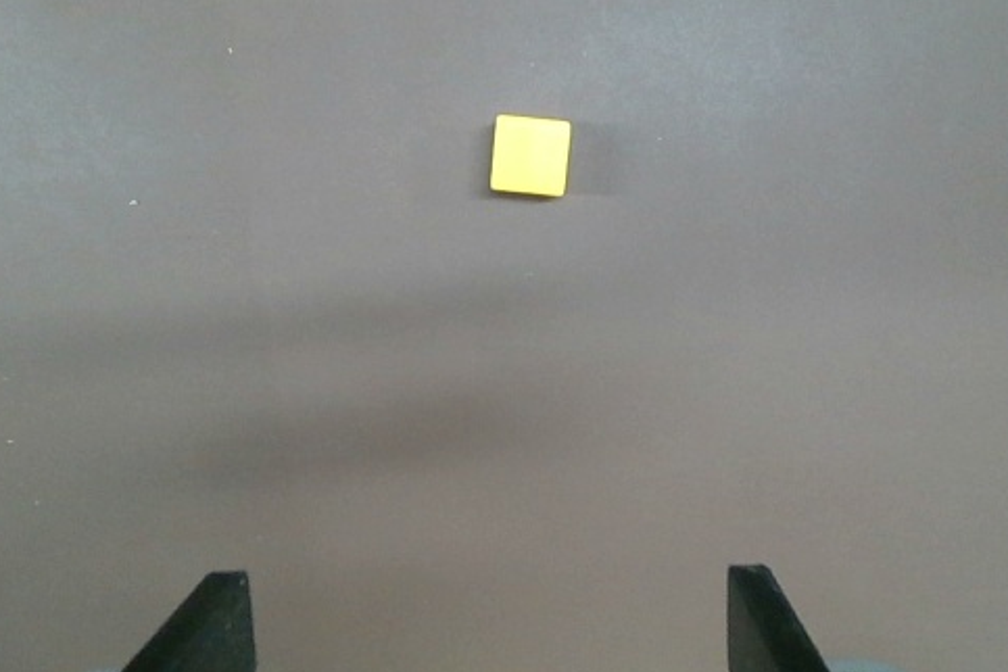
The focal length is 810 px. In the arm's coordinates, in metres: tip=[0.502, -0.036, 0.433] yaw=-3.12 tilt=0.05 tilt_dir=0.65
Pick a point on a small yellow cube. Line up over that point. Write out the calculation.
Small yellow cube: at (531, 147)
Spot straight below the gripper: (547, 280)
Offset right in the image ≈ -0.009 m
Offset up in the image ≈ 0.097 m
Image right, in the arm's axes = (cos(yaw), sin(yaw)) = (cos(-3.12), sin(-3.12)) = (-1.000, -0.022)
Image up, in the arm's axes = (-sin(yaw), cos(yaw)) = (0.022, -1.000)
Move = offset right × image right + offset up × image up = -0.009 × (-1.000, -0.022) + 0.097 × (0.022, -1.000) = (0.011, -0.097) m
Target = tip + move = (0.502, -0.036) + (0.011, -0.097) = (0.513, -0.133) m
Distance to move = √(0.011² + (-0.097)²) = 0.098 m
Lined up to begin with (within 0.02 m)? 0.098 ≥ 0.02, so no
